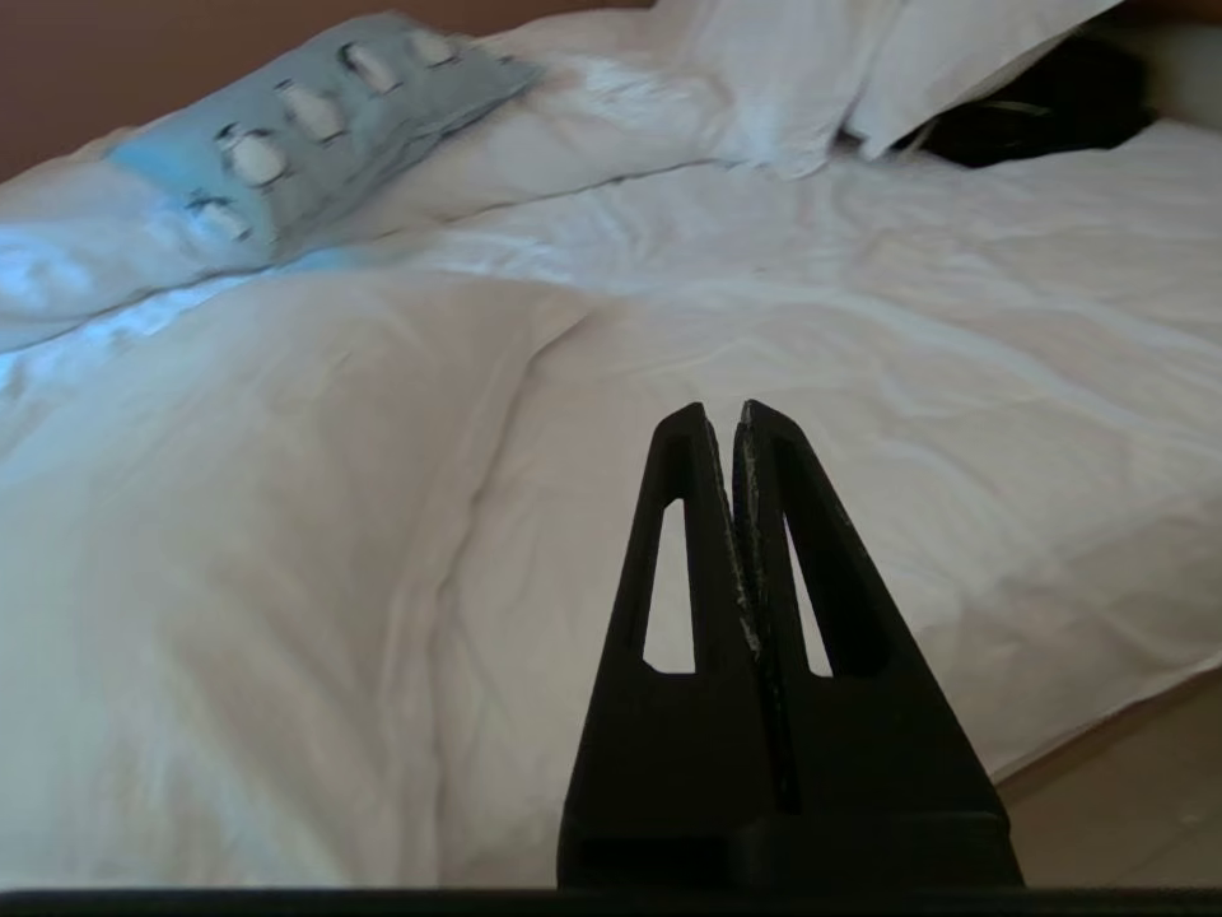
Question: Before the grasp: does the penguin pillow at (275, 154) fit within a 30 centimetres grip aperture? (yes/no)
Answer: yes

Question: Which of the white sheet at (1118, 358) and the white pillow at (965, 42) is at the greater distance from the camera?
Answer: the white pillow

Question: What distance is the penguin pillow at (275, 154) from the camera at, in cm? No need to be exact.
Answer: 116 centimetres

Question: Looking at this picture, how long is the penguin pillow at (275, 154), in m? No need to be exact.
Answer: 0.52 metres

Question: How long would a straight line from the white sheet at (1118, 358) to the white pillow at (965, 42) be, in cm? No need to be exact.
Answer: 65 centimetres

